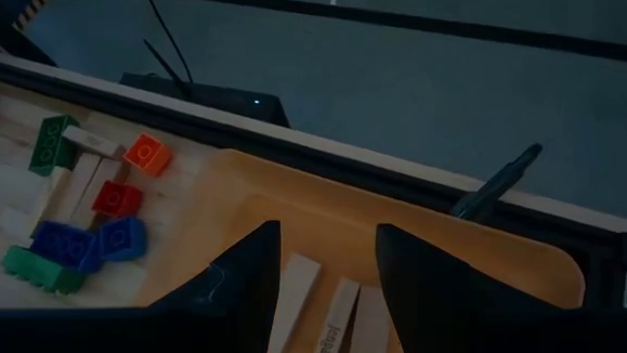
Input: In the picture, is the tan wooden block at 299,275 further left or further right than the small blue block at 123,232?
Output: right
Input: left or right: which way should the orange block at 149,155 move to be centred horizontally in the shot?
Output: right
Input: Given a maximum jaw aperture of 3 inches, is the small blue block at 123,232 narrow enough to be grasped between the jaws?
Output: yep
Input: Is the gripper opening of 1.7 inches too narrow to fit around the blue brick at 65,244?
Output: nope
Input: left or right: which way does the tan wooden block at 299,275 go to reach the blue brick at 65,244?
Output: left
Input: Is the orange block at 149,155 more than 0.9 inches in width?
Output: yep
Input: The small blue block at 123,232 doesn't move. Which way, right or left, does the orange tray at 250,191 need to travel in the image to reach it?
Output: left
